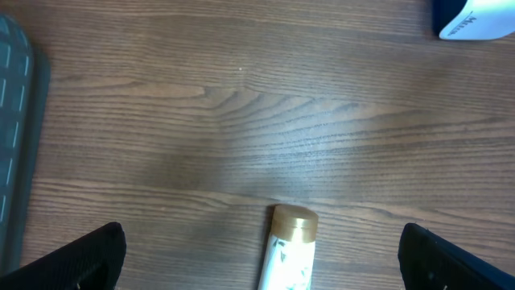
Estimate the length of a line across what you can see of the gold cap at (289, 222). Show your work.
Actual span ~ 4.6 cm
Endpoints: (272, 220), (316, 227)
Span in pixels = sqrt((316 - 272)**2 + (227 - 220)**2) = 45 px
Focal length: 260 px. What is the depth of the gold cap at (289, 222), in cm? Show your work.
Distance from the camera = focal length * actual span / span in pixels = 260 * 4.6 / 45 = 26.6 cm
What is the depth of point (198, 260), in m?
0.30
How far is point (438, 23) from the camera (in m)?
0.32
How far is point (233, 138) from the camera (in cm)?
30.9
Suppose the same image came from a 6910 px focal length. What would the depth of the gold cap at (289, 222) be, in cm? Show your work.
Distance from the camera = focal length * actual span / span in pixels = 6910 * 4.6 / 45 = 706.4 cm
